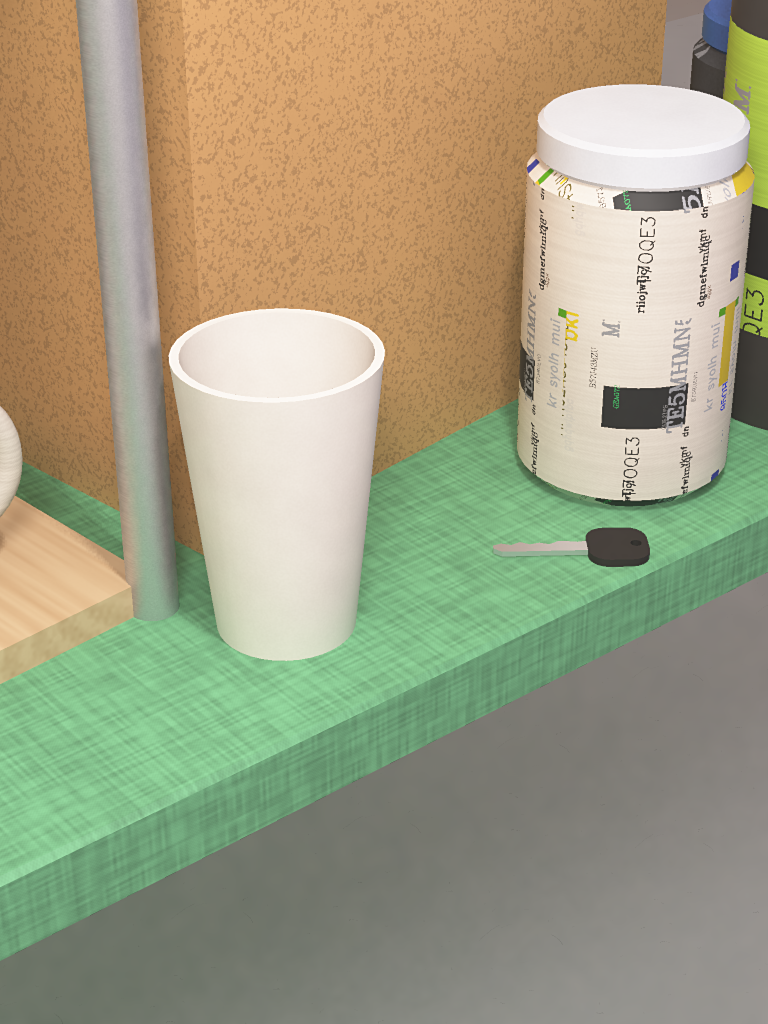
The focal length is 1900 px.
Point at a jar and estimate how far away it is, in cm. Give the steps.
Pixel: (632, 291)
Opposite edges: (610, 504), (648, 85)
Size in the image = √((648 - 610)² + (504 - 85)²) = 421 px
Physical size ≈ 15.4 cm
Depth = focal length · physical size / size in the image = 1900 · 15.4 / 421 = 69.5 cm
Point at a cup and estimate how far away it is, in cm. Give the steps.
Pixel: (280, 471)
Opposite edges: (245, 653), (281, 309)
Size in the image = √((281 - 245)² + (653 - 309)²) = 346 px
Physical size ≈ 11.4 cm
Depth = focal length · physical size / size in the image = 1900 · 11.4 / 346 = 62.6 cm
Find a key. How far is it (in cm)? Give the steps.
Pixel: (594, 546)
Opposite edges: (493, 547), (649, 547)
Size in the image = 649 - 493 = 156 px
Physical size ≈ 5.6 cm
Depth = focal length · physical size / size in the image = 1900 · 5.6 / 156 = 68.2 cm
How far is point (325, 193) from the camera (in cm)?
65.4
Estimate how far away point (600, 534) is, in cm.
68.6
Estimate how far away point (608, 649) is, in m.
0.675
